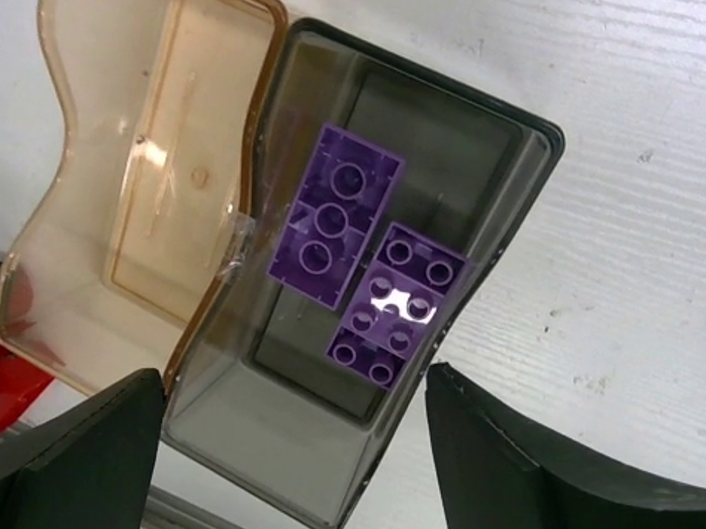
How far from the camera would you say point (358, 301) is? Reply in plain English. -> Point (358, 301) sits about 22.6 cm away.
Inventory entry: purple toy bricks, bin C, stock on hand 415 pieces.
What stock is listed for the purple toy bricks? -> The listed stock is 415 pieces.
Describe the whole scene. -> A dark grey translucent container holding two purple toy bricks sits on a white surface, beside a translucent amber container with a wavy edge. Something red is partly visible at the left, and two black gripper fingers reach in from the bottom.
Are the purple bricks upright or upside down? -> The purple bricks are upside down, with their hollow undersides showing.
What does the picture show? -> Two purple toy bricks lie in a dark grey translucent container next to an amber one, with black gripper fingers at the bottom edge.
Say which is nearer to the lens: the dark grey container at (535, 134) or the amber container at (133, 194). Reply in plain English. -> The dark grey container sits closer.
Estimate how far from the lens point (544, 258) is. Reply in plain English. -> It's 22.6 cm away.
